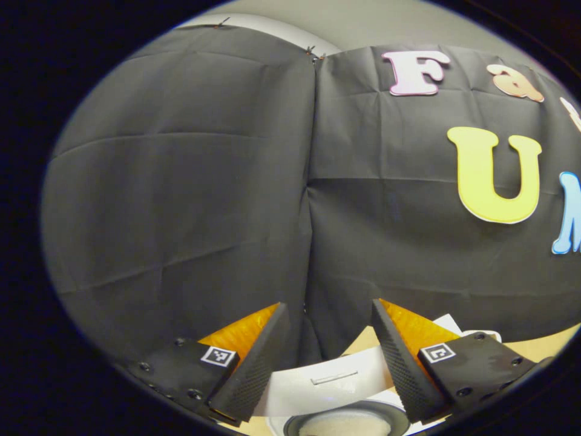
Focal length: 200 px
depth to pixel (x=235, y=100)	53.0 centimeters.
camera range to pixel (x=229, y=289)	60.4 centimeters.
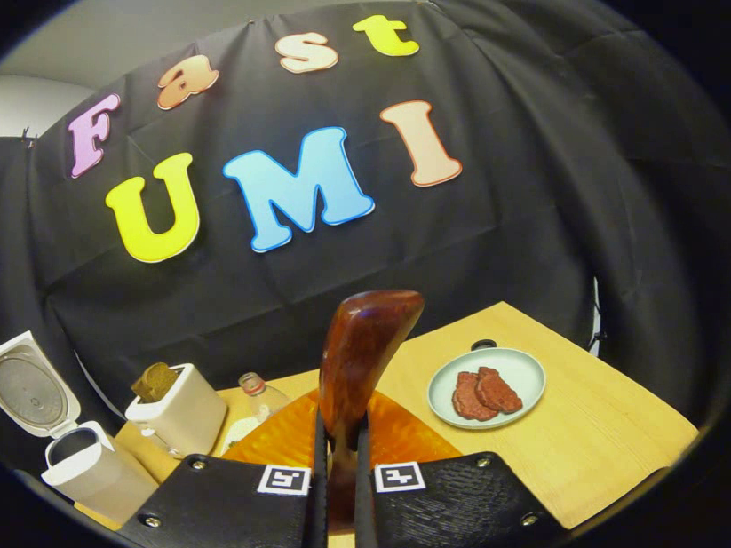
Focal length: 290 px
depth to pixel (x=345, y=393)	8.9 centimeters.
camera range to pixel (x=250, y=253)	68.8 centimeters.
